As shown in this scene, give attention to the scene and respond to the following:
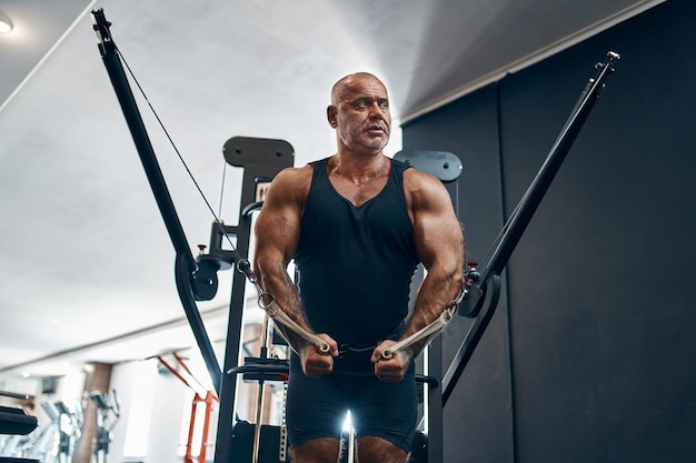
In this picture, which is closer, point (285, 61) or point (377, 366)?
point (377, 366)

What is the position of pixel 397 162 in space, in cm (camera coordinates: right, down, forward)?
(11, -16, 145)

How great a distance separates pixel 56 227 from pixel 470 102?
4782mm

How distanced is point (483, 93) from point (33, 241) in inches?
216

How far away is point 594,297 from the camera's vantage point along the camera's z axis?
9.28 ft

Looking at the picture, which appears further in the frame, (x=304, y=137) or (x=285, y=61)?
(x=304, y=137)

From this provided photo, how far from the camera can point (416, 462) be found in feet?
5.94

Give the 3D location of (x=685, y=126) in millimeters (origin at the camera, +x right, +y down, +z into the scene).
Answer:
(1477, -462, 2764)

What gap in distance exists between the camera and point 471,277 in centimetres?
127

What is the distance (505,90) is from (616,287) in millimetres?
1406

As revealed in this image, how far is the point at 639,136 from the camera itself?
2.92 m

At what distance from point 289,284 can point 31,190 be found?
5.42 meters

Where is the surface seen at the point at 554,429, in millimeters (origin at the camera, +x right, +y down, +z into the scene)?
(917, 880, 2807)

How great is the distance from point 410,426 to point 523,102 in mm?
2653

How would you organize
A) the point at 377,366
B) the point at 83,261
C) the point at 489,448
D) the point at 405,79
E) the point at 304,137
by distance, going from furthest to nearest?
the point at 83,261 → the point at 304,137 → the point at 405,79 → the point at 489,448 → the point at 377,366

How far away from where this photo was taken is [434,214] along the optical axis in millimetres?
1328

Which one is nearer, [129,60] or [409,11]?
[409,11]

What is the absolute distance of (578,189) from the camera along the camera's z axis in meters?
3.07

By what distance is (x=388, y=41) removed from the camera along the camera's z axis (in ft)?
11.9

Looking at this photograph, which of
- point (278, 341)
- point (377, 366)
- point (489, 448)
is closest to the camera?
point (377, 366)

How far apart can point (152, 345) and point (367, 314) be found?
36.2 feet

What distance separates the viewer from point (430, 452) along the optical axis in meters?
1.79

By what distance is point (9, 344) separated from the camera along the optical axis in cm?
1252
